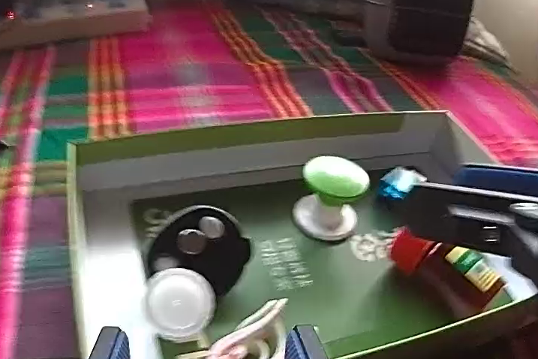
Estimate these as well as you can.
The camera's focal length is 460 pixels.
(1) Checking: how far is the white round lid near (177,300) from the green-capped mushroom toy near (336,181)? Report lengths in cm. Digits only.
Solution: 10.1
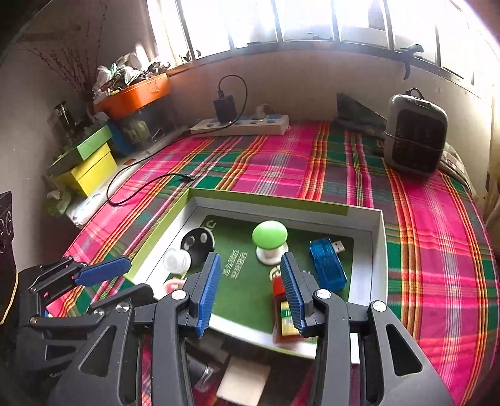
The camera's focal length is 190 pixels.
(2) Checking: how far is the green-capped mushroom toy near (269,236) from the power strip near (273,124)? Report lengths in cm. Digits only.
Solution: 30.9
